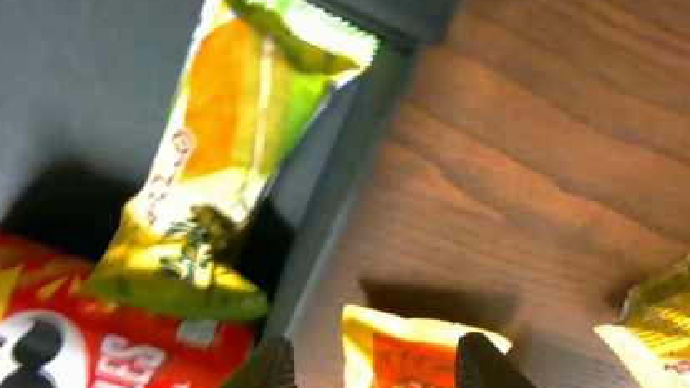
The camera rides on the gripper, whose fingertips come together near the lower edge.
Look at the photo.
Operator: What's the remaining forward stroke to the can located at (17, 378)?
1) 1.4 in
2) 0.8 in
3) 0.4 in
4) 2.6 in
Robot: 1)
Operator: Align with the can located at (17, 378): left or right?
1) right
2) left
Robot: 2)
